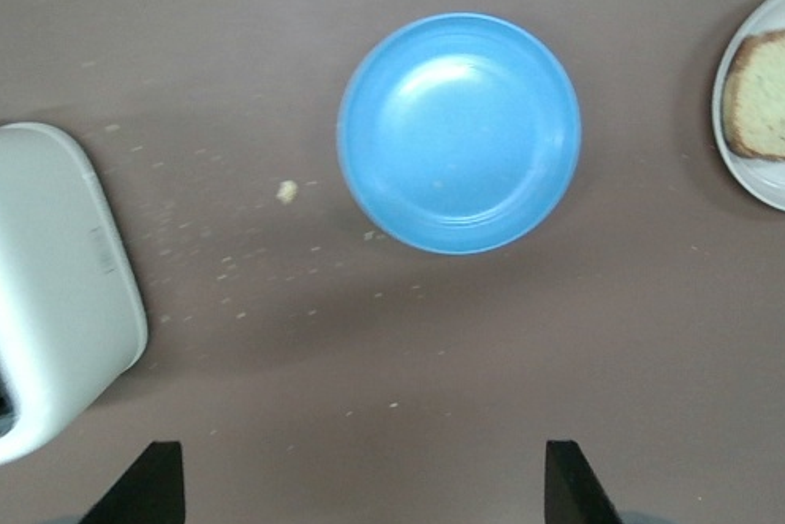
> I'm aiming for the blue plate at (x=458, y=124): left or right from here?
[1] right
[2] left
[1] right
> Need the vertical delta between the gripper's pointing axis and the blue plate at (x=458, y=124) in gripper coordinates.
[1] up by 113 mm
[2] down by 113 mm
[1] up by 113 mm
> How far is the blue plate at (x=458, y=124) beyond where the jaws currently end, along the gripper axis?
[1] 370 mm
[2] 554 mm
[1] 370 mm
